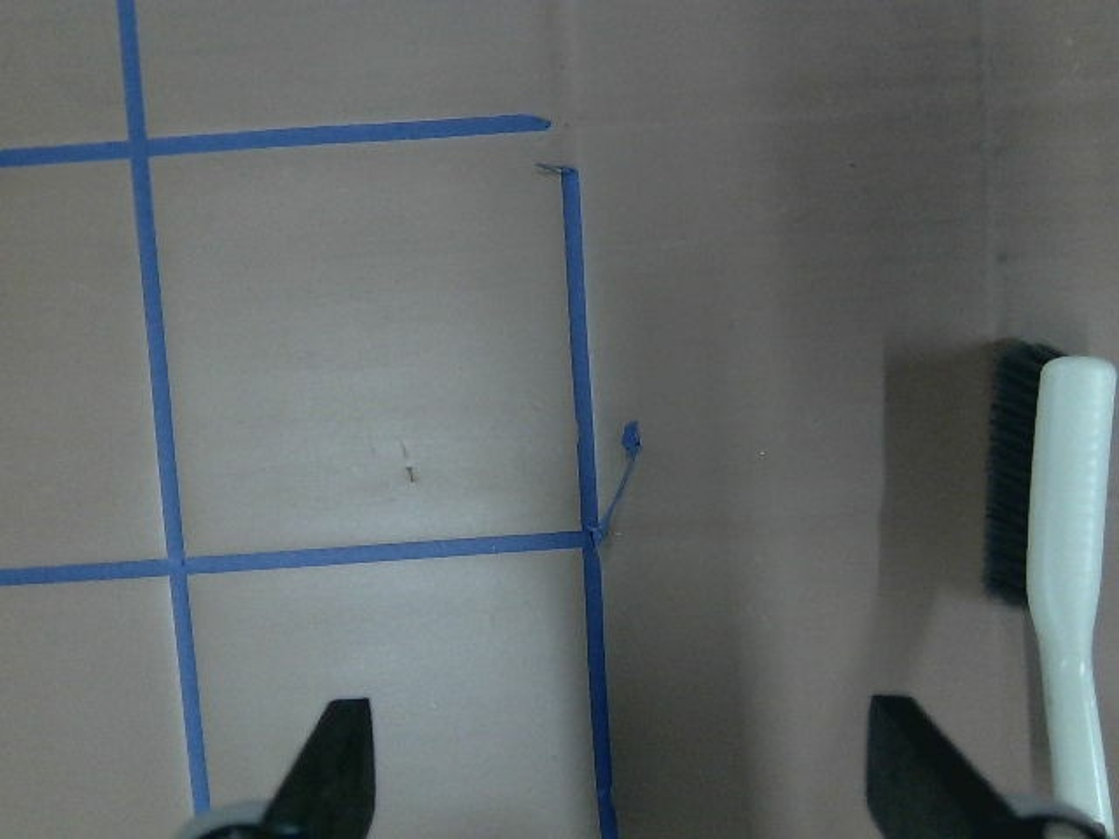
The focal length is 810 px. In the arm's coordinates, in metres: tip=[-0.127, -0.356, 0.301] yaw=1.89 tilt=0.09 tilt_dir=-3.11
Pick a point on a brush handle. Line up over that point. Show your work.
Brush handle: at (1077, 385)
Going straight down, the gripper lands at: (576, 507)
Offset right in the image: about 0.254 m
Offset up in the image: about 0.065 m
Image right, in the arm's axes = (cos(yaw), sin(yaw)) = (cos(1.89), sin(1.89)) = (-0.314, 0.949)
Image up, in the arm's axes = (-sin(yaw), cos(yaw)) = (-0.949, -0.314)
Move = offset right * image right + offset up * image up = 0.254 * (-0.314, 0.949) + 0.065 * (-0.949, -0.314) = (-0.141, 0.221) m
New position = tip + move = (-0.127, -0.356) + (-0.141, 0.221) = (-0.268, -0.135) m
Distance to move = sqrt((-0.141)^2 + 0.221^2) = 0.262 m
Lined up before the move (within 0.02 m)? 0.262 >= 0.02, so no
